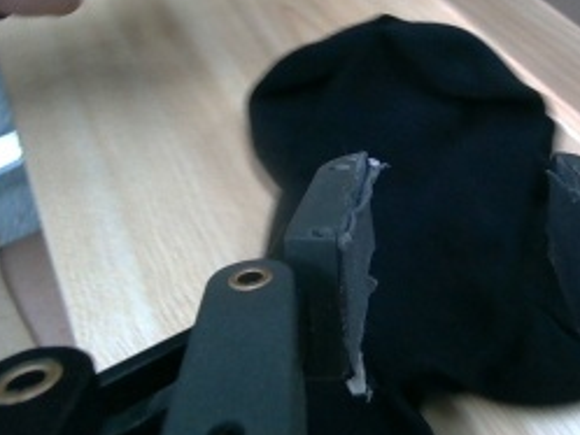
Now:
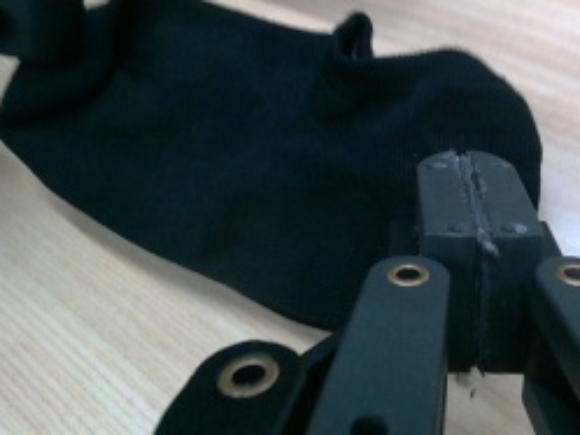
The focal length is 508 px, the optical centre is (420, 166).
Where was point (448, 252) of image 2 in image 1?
on the gripper
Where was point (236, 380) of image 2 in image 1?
on the gripper
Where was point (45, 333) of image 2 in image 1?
hidden
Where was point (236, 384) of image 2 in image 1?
on the gripper
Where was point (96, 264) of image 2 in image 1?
hidden
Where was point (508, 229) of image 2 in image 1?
on the gripper
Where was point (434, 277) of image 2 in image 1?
on the gripper
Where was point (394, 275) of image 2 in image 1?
on the gripper
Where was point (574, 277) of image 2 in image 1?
on the gripper
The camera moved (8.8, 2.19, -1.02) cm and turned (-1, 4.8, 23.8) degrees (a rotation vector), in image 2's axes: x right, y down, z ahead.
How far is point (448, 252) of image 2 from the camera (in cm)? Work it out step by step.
Match in image 1: it moves with the camera, so can't triangulate
Estimated depth: about 8.0 cm
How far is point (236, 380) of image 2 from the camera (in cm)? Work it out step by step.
Match in image 1: it moves with the camera, so can't triangulate
Estimated depth: about 5.6 cm
